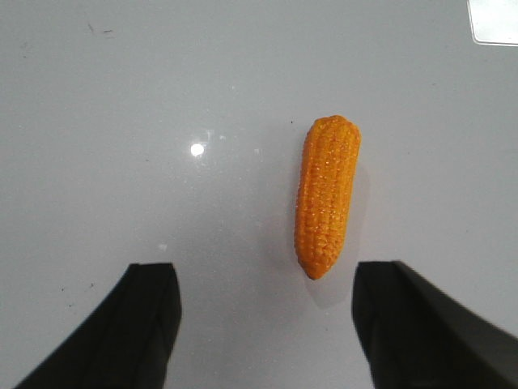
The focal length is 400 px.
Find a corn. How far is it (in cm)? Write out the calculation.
Position in the image: (332, 145)
Edge pixels: (310, 277), (336, 115)
Size in the image = sqrt((336 - 310)**2 + (277 - 115)**2) = 164 px
Real size ~ 13.4 cm
Distance from the camera = focal length * real size / size in the image = 400 * 13.4 / 164 = 32.7 cm
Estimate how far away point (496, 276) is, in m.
0.31
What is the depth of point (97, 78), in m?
0.42
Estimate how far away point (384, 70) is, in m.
0.40
